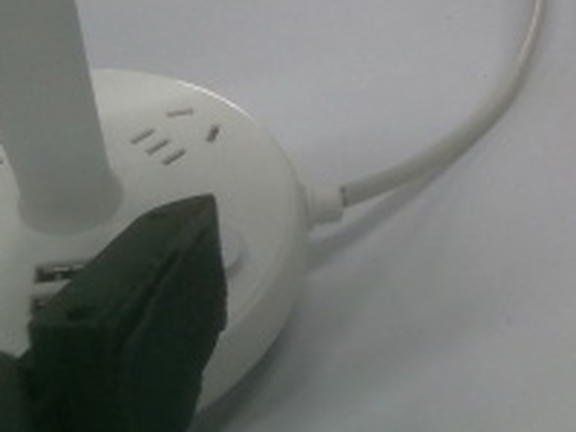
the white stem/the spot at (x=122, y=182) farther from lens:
The spot at (x=122, y=182).
